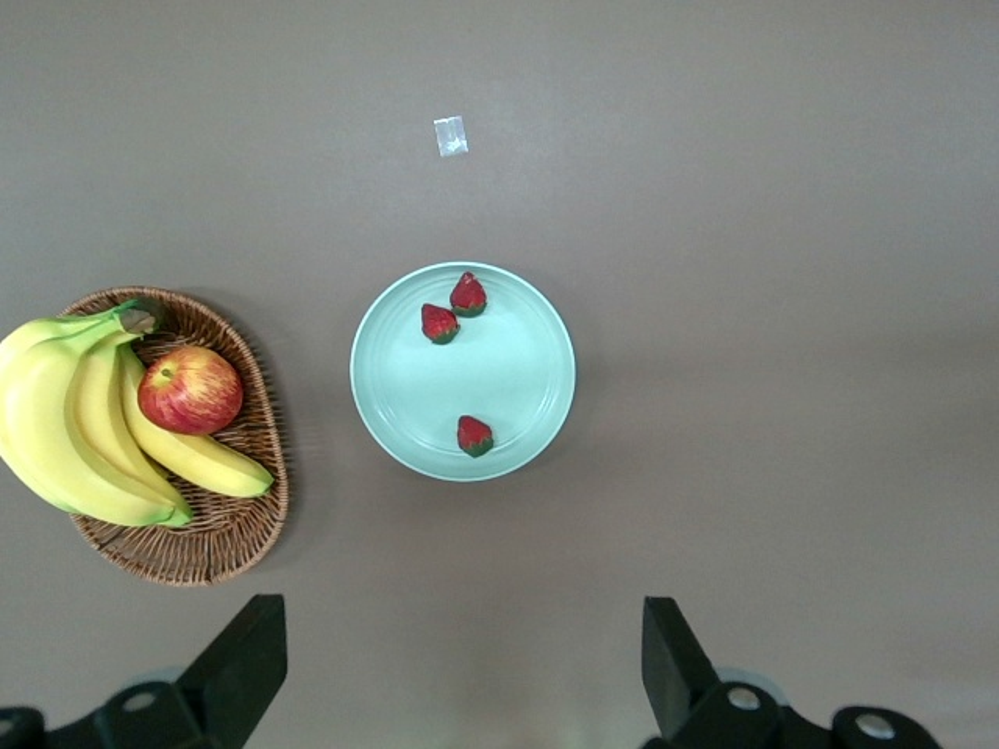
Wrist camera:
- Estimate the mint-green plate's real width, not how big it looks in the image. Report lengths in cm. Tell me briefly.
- I'd estimate 19.6cm.
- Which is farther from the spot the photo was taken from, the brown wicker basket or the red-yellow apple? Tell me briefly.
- The more distant is the brown wicker basket.
